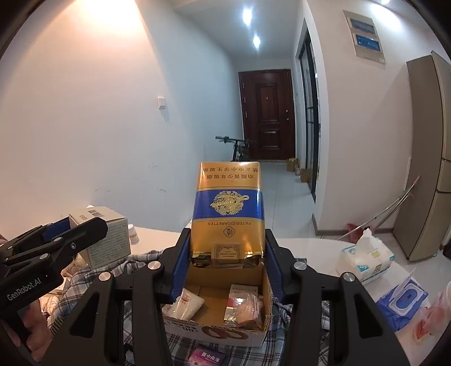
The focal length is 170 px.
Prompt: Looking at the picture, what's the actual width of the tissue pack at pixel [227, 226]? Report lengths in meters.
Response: 0.047 m

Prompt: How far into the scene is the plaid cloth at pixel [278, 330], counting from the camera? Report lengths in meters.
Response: 0.217 m

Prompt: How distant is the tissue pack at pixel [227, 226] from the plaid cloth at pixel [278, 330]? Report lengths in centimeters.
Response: 27.0 cm

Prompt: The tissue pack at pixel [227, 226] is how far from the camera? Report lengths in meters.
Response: 0.106 m

